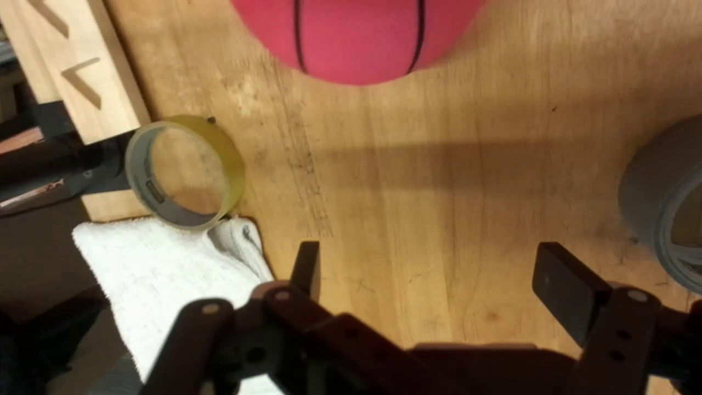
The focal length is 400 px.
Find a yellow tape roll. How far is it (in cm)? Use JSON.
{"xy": [176, 215], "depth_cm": 31.8}
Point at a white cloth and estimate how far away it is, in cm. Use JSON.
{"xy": [164, 266], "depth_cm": 34.4}
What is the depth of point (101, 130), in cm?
28.6
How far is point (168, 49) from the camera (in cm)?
27.7
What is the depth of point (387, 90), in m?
0.253
